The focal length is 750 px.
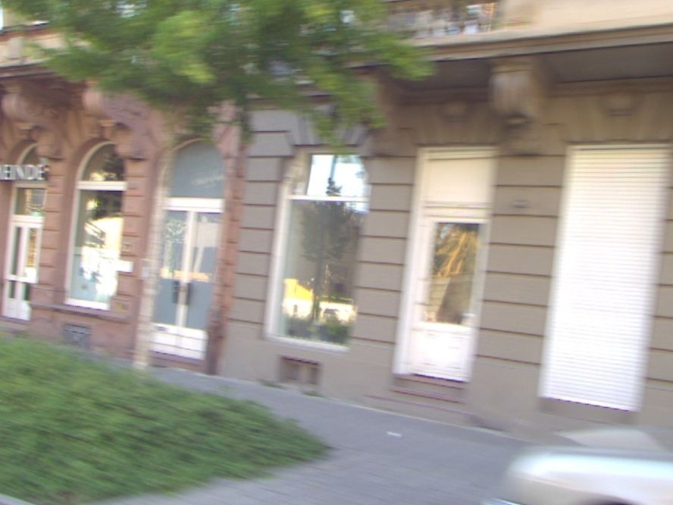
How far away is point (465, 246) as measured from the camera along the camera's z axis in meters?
21.1

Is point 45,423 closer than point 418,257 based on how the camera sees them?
Yes

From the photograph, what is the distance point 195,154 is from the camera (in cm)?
1408

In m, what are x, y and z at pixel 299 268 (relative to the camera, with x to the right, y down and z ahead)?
(-0.70, 0.30, 13.97)

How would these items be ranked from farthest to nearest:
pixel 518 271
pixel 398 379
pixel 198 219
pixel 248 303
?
pixel 198 219 > pixel 248 303 > pixel 398 379 > pixel 518 271

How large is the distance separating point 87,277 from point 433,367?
310 inches

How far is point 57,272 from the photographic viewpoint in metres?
15.2

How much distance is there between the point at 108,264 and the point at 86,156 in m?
2.25

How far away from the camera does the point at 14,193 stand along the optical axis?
1662 centimetres

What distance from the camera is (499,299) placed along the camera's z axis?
1050 cm

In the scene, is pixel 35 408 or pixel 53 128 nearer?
pixel 35 408

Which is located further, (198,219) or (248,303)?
(198,219)

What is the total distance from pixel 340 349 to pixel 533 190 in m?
3.72

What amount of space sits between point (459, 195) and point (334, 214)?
13.1 feet

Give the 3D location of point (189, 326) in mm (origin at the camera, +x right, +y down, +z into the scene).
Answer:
(-2730, 1324, 13689)

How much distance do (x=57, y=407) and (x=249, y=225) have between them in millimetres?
7242

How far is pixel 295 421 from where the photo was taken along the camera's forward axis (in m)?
8.19

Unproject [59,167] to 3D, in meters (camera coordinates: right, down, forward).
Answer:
(-5.70, -1.68, 15.40)

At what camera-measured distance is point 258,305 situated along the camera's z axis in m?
12.5

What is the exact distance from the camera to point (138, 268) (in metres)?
14.1

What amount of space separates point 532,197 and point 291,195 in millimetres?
4217

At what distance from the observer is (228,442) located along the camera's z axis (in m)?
6.59

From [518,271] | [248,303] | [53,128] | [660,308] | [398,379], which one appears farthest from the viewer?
[53,128]
